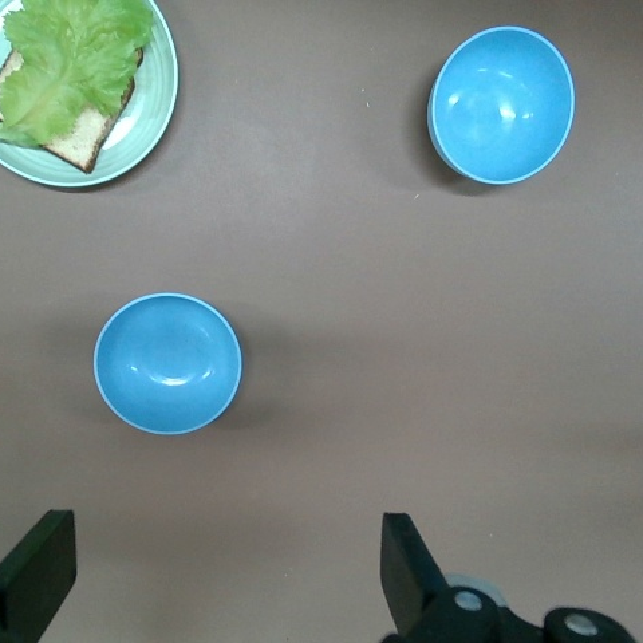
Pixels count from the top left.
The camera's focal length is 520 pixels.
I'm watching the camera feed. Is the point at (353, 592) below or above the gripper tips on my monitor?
Below
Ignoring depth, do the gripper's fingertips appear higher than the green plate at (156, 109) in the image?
No
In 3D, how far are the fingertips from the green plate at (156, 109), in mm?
420 mm
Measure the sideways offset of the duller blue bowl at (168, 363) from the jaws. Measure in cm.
Left 9 cm
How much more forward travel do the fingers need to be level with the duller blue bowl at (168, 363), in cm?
36 cm
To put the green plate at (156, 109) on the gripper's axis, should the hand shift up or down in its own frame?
Up
